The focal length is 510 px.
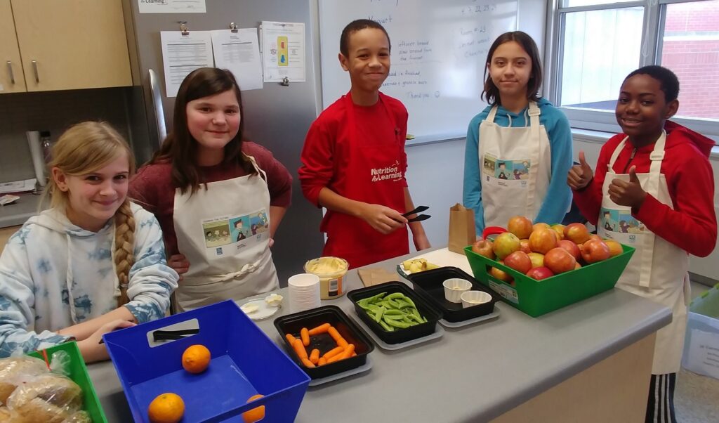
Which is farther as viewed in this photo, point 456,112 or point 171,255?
point 456,112

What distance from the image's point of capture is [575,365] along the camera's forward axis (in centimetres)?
103

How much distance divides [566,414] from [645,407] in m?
0.36

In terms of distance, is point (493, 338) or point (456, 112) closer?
point (493, 338)

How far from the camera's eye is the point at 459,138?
352cm

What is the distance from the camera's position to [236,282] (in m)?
1.60

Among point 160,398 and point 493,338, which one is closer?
point 160,398

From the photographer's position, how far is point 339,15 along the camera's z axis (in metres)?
2.79

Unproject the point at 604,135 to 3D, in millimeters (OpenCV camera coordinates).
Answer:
(1637, -503, 3416)

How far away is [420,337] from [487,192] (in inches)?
38.2

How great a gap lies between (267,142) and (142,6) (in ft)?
2.33

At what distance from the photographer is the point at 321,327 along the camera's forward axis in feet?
3.60

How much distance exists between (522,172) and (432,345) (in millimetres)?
975

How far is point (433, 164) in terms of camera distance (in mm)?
3459

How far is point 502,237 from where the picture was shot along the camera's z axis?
126 cm

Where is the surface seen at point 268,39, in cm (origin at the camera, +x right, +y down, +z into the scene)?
(-39, -74, 219)

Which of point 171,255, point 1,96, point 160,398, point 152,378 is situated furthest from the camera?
point 1,96

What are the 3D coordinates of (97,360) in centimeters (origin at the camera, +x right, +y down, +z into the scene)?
(-53, 30, 104)

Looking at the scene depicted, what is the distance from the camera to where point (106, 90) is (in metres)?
2.55

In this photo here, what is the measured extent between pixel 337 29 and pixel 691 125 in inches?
89.0

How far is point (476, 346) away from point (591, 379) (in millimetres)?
268

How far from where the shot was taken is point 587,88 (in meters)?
3.86

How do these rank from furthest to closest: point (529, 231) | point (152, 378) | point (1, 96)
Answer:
point (1, 96)
point (529, 231)
point (152, 378)
